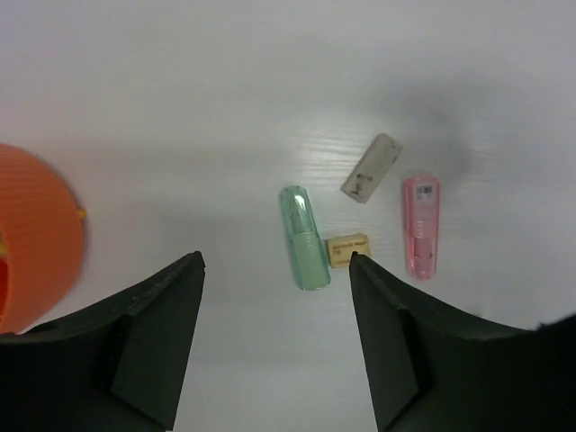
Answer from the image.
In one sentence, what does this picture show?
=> A black gripper is over a pale surface with a few small green, pink, grey and tan objects on it, and an orange container is partly visible to the left.
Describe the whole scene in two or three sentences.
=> Four small objects lie on a pale, smooth surface: a long green one, a long pink one, a grey block and a short tan block. Part of a rounded orange container shows at the left edge. Two black gripper fingers reach in from the bottom of the view.
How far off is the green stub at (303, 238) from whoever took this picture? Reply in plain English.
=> It's 279 mm away.
